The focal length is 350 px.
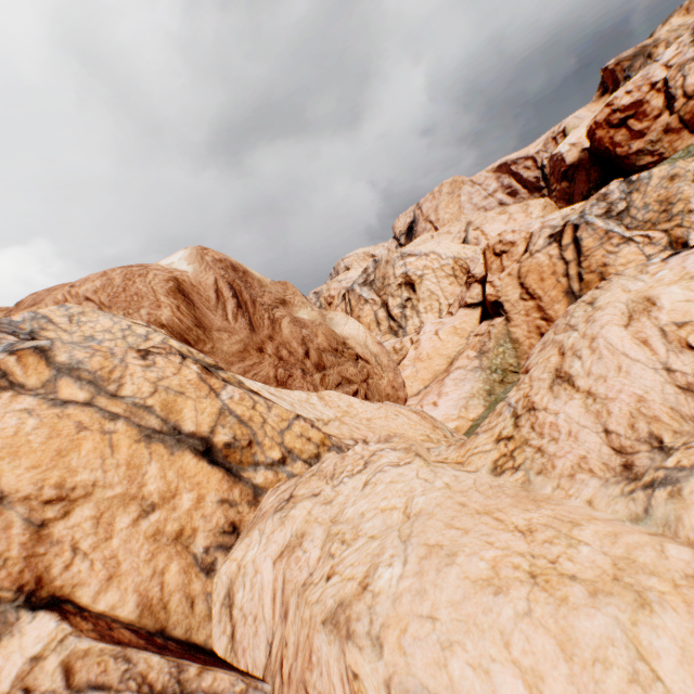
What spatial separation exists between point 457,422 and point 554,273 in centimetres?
986

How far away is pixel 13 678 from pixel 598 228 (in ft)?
76.3

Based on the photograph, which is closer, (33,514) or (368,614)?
(368,614)

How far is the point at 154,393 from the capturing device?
7.02 metres

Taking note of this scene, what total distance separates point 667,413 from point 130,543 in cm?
716

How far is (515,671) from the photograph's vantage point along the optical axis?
2354 mm

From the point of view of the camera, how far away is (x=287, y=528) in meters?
5.05

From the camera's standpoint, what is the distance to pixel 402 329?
126ft

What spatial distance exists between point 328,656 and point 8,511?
4479mm

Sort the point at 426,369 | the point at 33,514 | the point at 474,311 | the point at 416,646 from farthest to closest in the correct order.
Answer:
1. the point at 474,311
2. the point at 426,369
3. the point at 33,514
4. the point at 416,646

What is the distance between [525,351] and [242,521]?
62.3 ft

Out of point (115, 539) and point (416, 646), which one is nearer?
point (416, 646)

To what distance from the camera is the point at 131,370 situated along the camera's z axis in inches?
278

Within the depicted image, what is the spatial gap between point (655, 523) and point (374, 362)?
55.2 feet

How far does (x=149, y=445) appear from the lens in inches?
246

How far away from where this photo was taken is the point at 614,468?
3783mm

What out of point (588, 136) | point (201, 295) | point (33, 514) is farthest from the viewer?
point (588, 136)

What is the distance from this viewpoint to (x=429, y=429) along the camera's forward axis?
14.4 m

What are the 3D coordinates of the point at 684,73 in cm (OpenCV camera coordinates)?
(4037, -3272, 4147)

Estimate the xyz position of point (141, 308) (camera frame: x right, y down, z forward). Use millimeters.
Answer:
(-6681, -1252, 11281)

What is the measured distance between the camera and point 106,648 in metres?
3.70

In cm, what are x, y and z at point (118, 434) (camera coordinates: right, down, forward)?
(-396, 152, 602)

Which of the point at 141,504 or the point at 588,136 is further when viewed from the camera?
the point at 588,136
